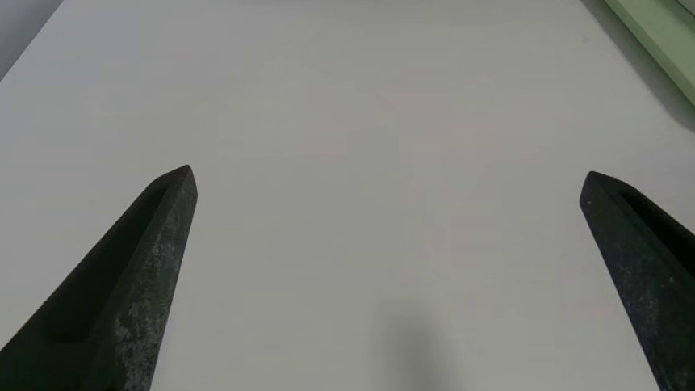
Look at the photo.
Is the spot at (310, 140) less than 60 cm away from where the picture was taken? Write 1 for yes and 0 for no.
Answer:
1
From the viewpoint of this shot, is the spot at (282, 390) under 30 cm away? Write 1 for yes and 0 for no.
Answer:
1
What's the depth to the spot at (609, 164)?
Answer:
Approximately 24.8 cm
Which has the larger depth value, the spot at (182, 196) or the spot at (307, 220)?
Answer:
The spot at (307, 220)
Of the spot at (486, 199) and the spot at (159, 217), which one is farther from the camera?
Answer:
The spot at (486, 199)
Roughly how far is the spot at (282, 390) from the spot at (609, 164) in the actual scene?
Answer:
Approximately 18.2 cm
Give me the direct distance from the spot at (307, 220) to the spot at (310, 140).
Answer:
Approximately 5.9 cm
